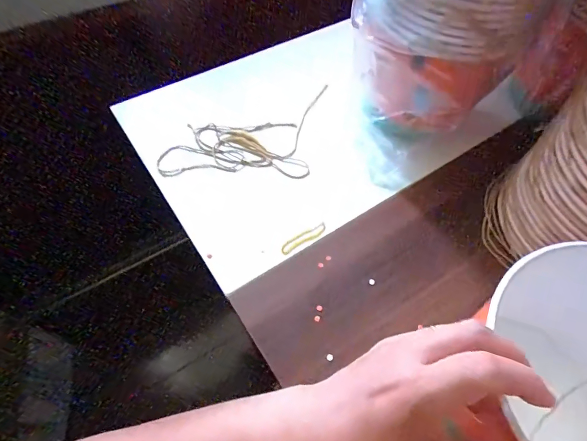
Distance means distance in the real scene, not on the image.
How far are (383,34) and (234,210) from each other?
22.9cm

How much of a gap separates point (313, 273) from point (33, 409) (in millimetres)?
233

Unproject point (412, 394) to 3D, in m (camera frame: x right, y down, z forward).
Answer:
(0.057, 0.083, 0.181)

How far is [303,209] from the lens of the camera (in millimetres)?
419

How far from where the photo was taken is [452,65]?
0.345 meters

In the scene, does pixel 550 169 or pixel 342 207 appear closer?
pixel 550 169

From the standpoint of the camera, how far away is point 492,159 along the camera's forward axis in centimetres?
46.1

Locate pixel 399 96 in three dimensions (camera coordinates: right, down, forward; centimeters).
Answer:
(11.1, -12.9, 39.4)

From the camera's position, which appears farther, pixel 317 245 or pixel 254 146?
pixel 254 146

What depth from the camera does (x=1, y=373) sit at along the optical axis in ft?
0.690

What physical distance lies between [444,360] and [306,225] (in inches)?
9.38

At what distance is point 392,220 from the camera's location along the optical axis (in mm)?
412

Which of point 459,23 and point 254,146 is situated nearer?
point 459,23

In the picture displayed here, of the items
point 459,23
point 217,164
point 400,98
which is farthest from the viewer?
point 217,164

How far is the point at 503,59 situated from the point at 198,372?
1.332 ft

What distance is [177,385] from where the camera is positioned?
1.145 feet

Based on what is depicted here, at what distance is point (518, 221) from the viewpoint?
380 millimetres

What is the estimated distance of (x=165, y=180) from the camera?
17.12 inches

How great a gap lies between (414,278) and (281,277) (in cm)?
13.3

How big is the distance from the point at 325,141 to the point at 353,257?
0.519 feet

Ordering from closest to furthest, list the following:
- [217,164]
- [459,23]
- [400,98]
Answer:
[459,23] → [400,98] → [217,164]

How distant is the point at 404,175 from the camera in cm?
44.4

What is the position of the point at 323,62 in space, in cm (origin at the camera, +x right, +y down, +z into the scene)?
(4.6, -23.8, 57.7)
